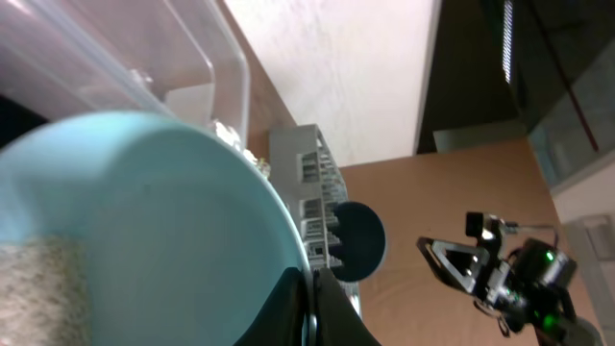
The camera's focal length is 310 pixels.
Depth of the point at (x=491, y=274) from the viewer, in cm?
43.3 centimeters

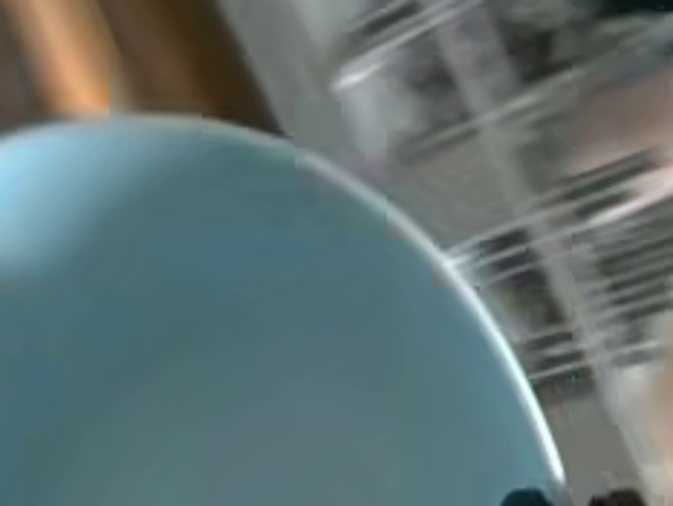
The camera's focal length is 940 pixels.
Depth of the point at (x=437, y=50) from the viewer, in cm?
30.7 centimeters

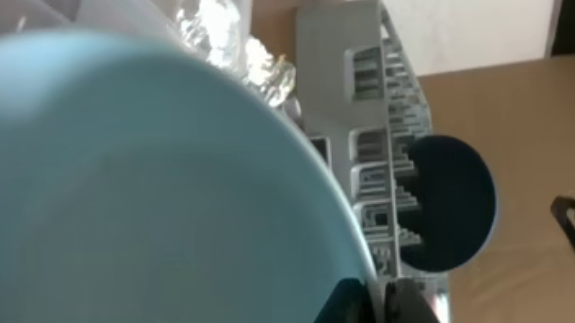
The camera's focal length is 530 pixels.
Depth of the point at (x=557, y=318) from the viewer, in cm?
99.4 centimeters

